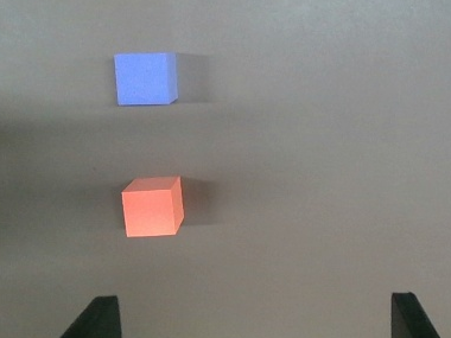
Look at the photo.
In the camera image, if the gripper moves a little to the right, is it moving toward or away from the orange block at (153,201)?

away from

If the orange block at (153,201) were pushed sideways toward the image's nearest edge, would it go right or left?

left

With y measured downward from the top of the image, whose center has the higher y number, the orange block at (153,201) or the blue block at (145,76)?

the orange block

If a perception system reported the blue block at (145,76)'s side relative to the gripper in the camera view without error, which side would it report, right or left?

left

Cropping in from just one edge, from which edge, bottom or top, would the blue block at (145,76) survive longer than the orange block at (153,201)?

bottom

